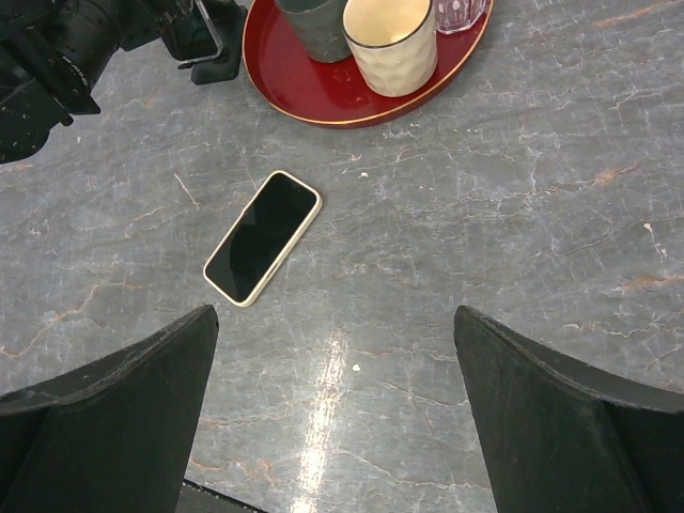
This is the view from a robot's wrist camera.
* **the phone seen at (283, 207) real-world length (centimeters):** 15.0
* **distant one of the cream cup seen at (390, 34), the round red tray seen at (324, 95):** round red tray
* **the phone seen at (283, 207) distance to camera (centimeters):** 46.1
